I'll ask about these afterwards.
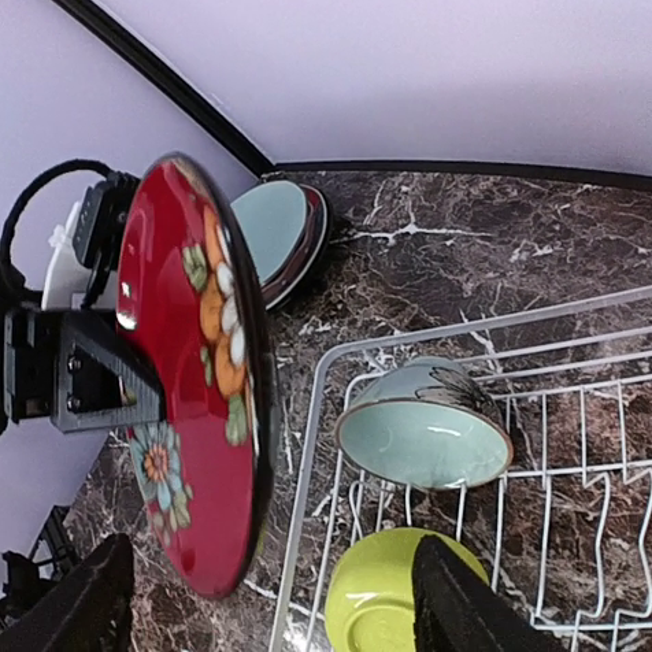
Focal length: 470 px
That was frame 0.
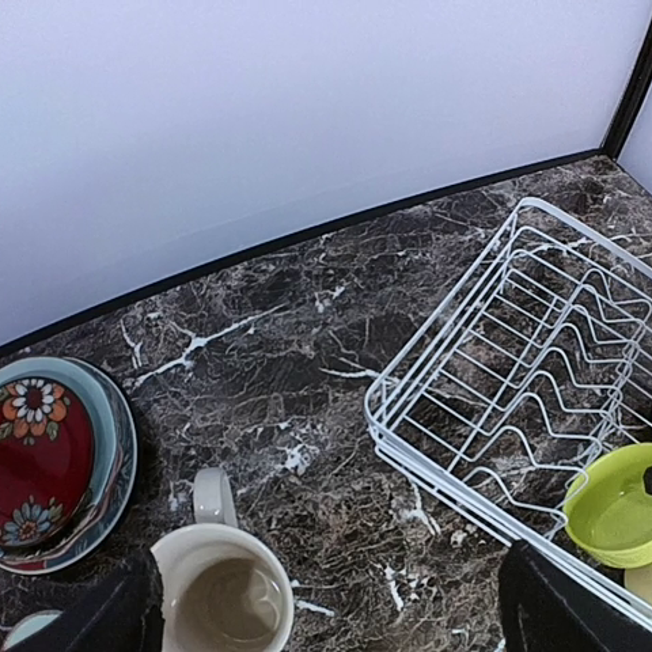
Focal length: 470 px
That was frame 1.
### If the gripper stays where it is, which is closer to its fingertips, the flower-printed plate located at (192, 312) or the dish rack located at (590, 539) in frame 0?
The flower-printed plate.

